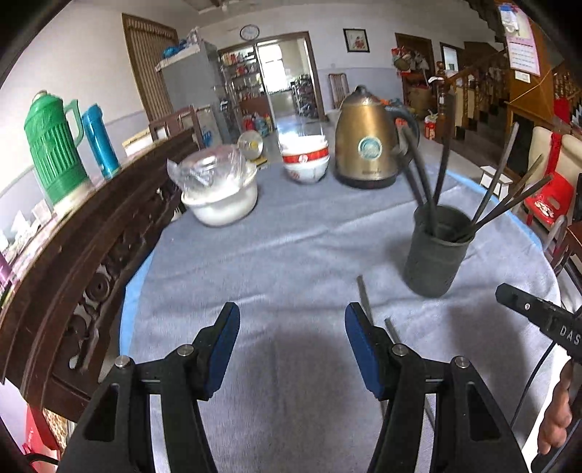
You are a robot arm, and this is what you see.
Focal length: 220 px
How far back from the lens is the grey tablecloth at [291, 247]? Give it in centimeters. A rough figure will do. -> It's 38cm away.
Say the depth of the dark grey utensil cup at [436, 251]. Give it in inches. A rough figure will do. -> The camera is 8in from the dark grey utensil cup at [436, 251].
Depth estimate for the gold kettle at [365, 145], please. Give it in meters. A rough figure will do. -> Estimated at 0.42m.
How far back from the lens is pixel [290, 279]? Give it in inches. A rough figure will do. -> 13in, roughly.
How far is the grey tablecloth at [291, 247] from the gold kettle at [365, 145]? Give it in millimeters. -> Best guess: 268mm.
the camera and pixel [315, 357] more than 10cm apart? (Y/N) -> Y
